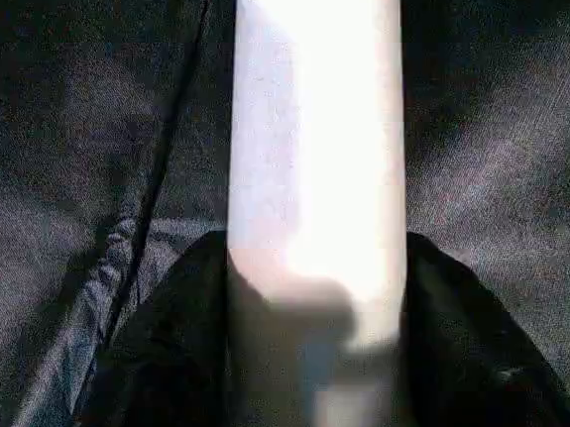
The spot at (334, 0) appears at a camera distance of 0.082 meters.
Of the tube at (314, 128) and the spot at (452, 118), the shallower in depth is the tube at (314, 128).
For the spot at (459, 82) versus the spot at (178, 333), the deeper object is the spot at (459, 82).
